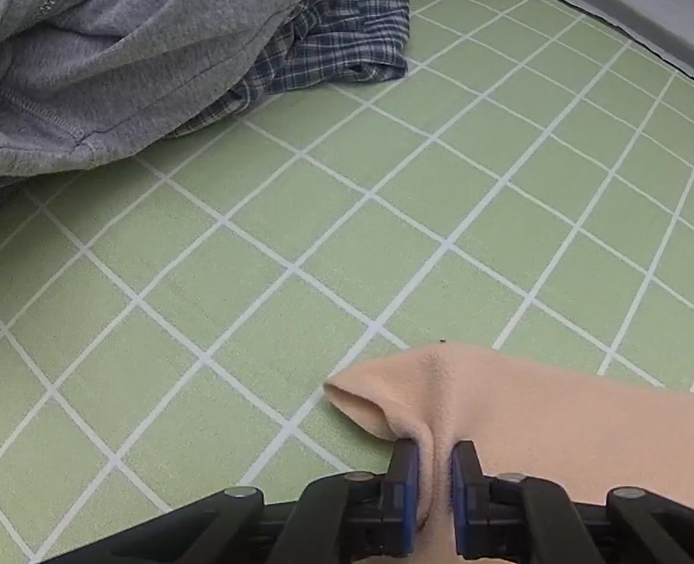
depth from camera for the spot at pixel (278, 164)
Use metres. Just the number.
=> 0.233
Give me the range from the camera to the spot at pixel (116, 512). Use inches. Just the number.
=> 6.1
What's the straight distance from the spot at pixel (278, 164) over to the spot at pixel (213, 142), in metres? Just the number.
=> 0.036
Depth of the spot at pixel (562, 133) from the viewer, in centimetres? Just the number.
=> 25.5
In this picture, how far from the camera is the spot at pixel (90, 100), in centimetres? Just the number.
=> 19.6
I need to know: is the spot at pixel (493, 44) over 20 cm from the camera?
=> yes
